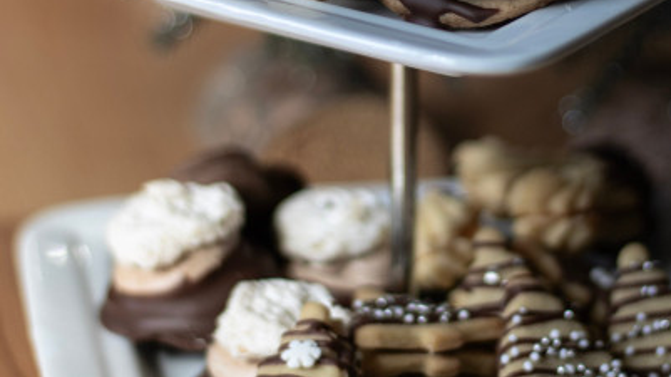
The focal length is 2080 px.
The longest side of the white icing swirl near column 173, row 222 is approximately 3.9 centimetres.
